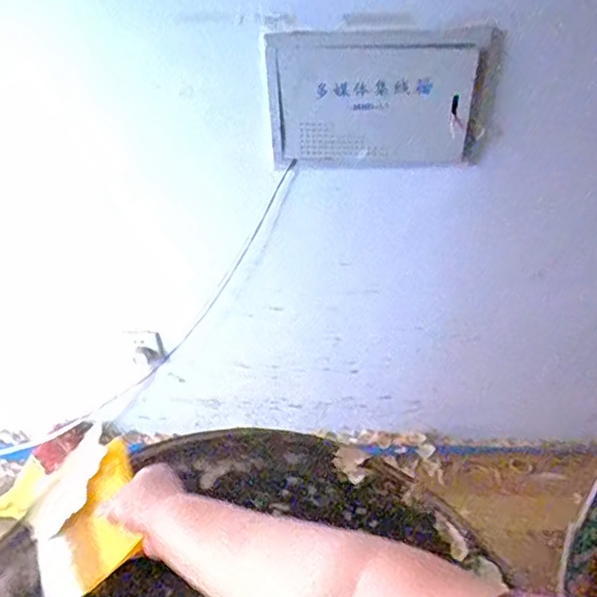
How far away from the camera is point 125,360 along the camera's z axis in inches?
56.95

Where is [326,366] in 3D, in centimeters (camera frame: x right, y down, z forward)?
(6.3, 15.2, 134.6)

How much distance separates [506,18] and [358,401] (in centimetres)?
96.6

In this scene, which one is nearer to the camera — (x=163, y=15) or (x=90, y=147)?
(x=163, y=15)

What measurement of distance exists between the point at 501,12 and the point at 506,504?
1.24m

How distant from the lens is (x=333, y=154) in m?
0.97

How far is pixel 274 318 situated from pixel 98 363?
1.613ft

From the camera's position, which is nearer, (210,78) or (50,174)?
(210,78)

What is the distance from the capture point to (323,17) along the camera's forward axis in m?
0.80

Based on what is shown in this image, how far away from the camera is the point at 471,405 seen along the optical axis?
4.616ft

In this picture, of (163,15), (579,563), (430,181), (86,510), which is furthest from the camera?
(430,181)

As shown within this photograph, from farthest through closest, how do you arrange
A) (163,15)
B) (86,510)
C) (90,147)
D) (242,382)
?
(242,382) → (90,147) → (163,15) → (86,510)

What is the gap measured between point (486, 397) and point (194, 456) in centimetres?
89.7

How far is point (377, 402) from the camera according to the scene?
1.42 m

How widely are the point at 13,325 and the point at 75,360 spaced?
163 mm

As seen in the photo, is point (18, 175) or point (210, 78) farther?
point (18, 175)

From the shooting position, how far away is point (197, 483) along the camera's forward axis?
2.162ft

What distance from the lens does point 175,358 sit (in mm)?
1389

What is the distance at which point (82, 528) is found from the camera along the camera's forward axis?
1.936 ft

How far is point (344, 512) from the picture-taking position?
638 millimetres

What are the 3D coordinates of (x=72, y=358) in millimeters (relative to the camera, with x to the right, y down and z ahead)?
(-542, 144, 1445)

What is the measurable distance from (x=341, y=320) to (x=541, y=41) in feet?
2.43

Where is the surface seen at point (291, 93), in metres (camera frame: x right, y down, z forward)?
(-0.010, -0.312, 0.914)
